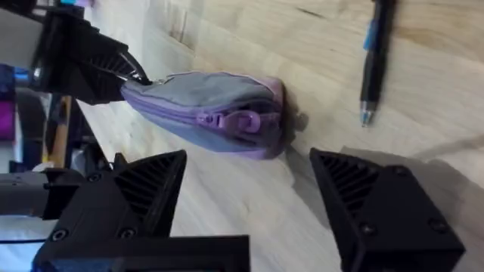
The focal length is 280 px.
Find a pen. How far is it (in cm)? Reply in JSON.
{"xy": [380, 29], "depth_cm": 19.8}
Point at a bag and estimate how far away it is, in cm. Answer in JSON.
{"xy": [217, 108], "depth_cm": 22.0}
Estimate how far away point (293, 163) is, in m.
0.266
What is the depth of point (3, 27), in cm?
29.8
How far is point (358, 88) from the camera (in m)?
0.217
